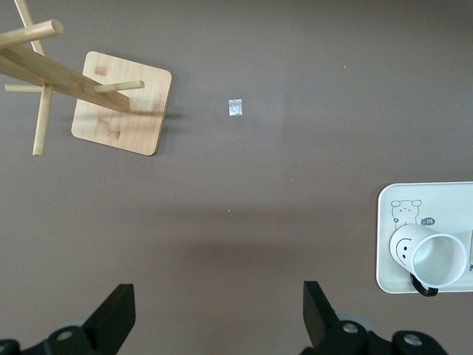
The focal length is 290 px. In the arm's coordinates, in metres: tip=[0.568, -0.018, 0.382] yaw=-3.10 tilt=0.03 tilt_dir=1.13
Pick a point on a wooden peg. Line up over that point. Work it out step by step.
Wooden peg: at (46, 92)
Going straight down, the gripper lands at: (236, 189)
Gap right in the picture ≈ -0.204 m
Gap up in the picture ≈ 0.146 m
Picture right, in the arm's axes = (cos(yaw), sin(yaw)) = (cos(-3.10), sin(-3.10)) = (-0.999, -0.042)
Picture up, in the arm's axes = (-sin(yaw), cos(yaw)) = (0.042, -0.999)
Move = gap right * picture right + gap up * picture up = -0.204 * (-0.999, -0.042) + 0.146 * (0.042, -0.999) = (0.210, -0.137) m
Goal = tip + move = (0.568, -0.018) + (0.210, -0.137) = (0.778, -0.155) m
Distance to move = sqrt(0.210^2 + (-0.137)^2) = 0.251 m
Lined up to begin with (within 0.02 m)? 0.251 >= 0.02, so no
